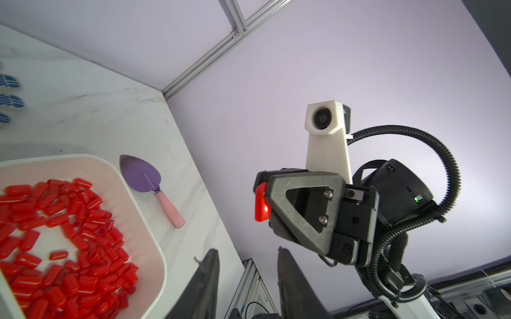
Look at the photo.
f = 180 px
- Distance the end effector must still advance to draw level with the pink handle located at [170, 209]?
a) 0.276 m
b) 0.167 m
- a
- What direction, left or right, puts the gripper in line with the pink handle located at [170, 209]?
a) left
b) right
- a
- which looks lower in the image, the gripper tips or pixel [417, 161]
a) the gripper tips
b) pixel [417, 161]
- a
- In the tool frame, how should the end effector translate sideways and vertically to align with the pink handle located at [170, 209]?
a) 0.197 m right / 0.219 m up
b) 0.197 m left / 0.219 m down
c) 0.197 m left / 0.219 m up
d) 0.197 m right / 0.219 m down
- b
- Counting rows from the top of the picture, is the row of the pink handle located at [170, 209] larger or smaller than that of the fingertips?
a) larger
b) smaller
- b
